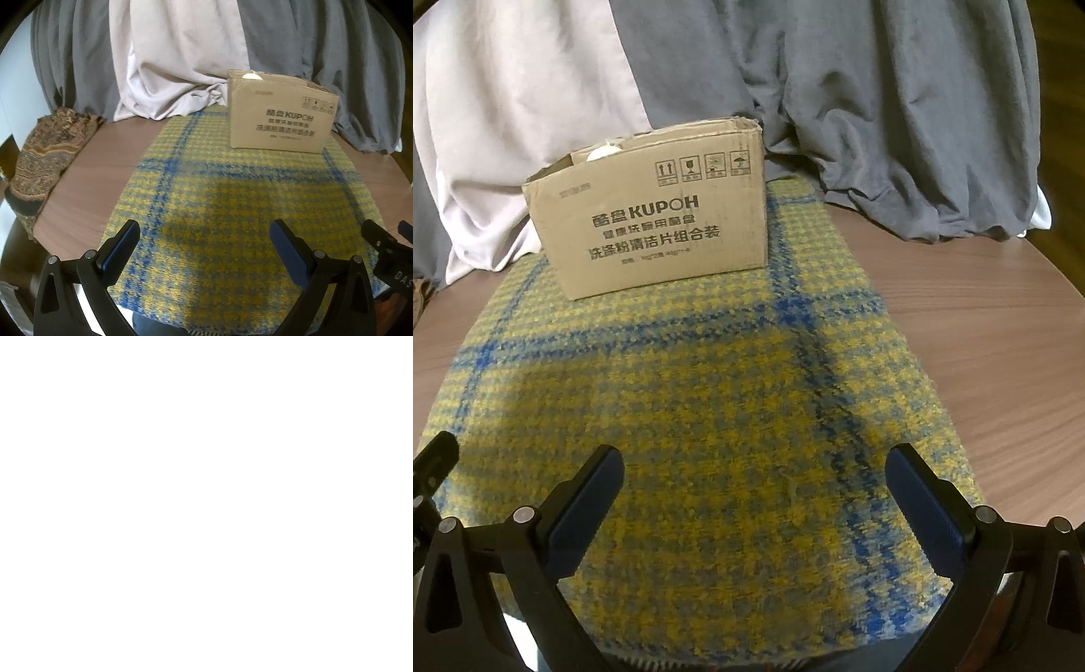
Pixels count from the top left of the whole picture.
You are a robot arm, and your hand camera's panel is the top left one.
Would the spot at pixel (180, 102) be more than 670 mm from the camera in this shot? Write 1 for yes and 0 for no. 0
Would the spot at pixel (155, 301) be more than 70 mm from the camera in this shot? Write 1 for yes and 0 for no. 1
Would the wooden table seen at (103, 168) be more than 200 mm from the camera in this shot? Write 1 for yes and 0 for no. 1
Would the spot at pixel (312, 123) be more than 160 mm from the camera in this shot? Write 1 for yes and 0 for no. 1
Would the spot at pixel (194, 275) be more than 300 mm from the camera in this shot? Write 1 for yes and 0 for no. 0
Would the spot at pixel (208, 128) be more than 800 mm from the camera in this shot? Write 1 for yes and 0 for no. 0
